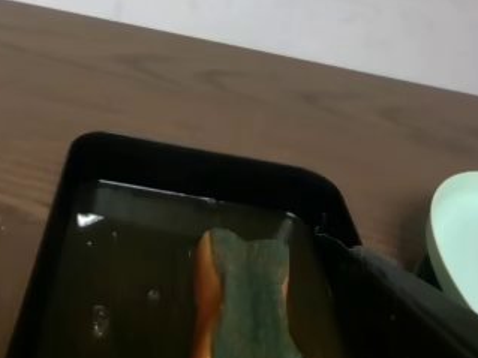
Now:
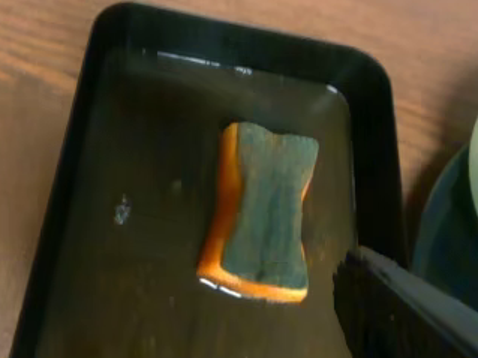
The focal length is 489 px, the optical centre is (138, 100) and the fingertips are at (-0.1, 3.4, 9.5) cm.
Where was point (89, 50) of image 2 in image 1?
[64, 173]
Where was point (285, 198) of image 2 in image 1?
[267, 291]
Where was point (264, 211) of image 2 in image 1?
[248, 308]
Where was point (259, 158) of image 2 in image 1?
[235, 256]
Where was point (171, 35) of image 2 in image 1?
[140, 165]
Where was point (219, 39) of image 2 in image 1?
[184, 168]
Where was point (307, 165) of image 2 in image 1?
[282, 263]
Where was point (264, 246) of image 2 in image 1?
[254, 342]
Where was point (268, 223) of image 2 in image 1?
[254, 320]
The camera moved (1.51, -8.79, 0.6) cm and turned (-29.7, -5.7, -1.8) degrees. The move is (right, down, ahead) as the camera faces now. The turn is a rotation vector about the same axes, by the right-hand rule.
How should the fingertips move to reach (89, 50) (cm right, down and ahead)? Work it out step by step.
Match in image 1: (64, 173)
Lens distortion: small
Corrected for the turn = (64, 173) rotated by (29.7, 5.7, 1.8) degrees = (113, -91)
Parallax in y = -91 - 50 = -141 px
Pixels from centre = -91 - 100 = -191 px
Depth = (focal length × move down - pixels from centre × move ahead) / parallax = (489 × (-8.79) - (-191) × 0.6) / (-141) = (-4298.31 - (-114.6)) / (-141) = -4183.71 / (-141) = 29.7 cm
Right of the camera = (x - centre x) × depth / focal length = (89 - 138) × 29.7 / 489 = -3.0 cm
Down from the camera = (y - centre y) × depth / focal length = (50 - 100) × 29.7 / 489 = -3.0 cm
From the fingertips = (right, down, depth) - fingertips = (-3.0, -3.0, 29.7) - (-0.1, 3.4, 9.5) = (-2.9, -6.4, 20.2) cm
Between the fingers? no
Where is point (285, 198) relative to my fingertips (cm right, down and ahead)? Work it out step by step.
Match in image 1: (267, 291)
Lens distortion: small
Corrected for the turn = (267, 291) rotated by (29.7, 5.7, 1.8) degrees = (310, 34)
Parallax in y = 34 - 198 = -164 px
Pixels from centre = 34 - 100 = -66 px
Depth = (focal length × move down - pixels from centre × move ahead) / parallax = (489 × (-8.79) - (-66) × 0.6) / (-164) = (-4298.31 - (-39.6)) / (-164) = -4258.71 / (-164) = 26.0 cm
Right of the camera = (x - centre x) × depth / focal length = (285 - 138) × 26.0 / 489 = 7.8 cm
Down from the camera = (y - centre y) × depth / focal length = (198 - 100) × 26.0 / 489 = 5.2 cm
From the fingertips = (right, down, depth) - fingertips = (7.8, 5.2, 26.0) - (-0.1, 3.4, 9.5) = (7.9, 1.8, 16.5) cm
Between the fingers? no
